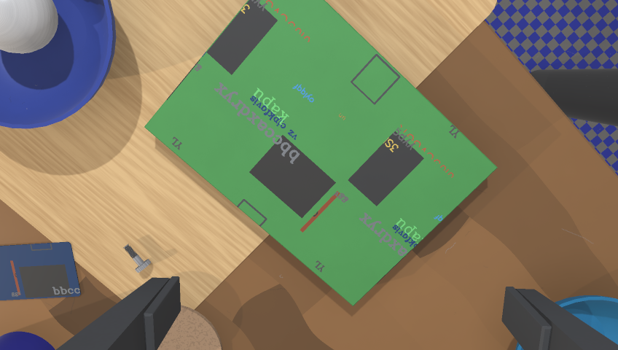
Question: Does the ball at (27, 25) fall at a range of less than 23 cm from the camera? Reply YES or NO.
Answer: NO.

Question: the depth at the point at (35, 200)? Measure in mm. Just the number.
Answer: 399

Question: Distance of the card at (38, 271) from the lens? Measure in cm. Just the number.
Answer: 41.3

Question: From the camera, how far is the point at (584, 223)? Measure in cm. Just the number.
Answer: 38.9

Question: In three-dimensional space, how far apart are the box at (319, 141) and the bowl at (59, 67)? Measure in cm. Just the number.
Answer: 22.3

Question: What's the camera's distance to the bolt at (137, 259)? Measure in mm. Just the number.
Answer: 398

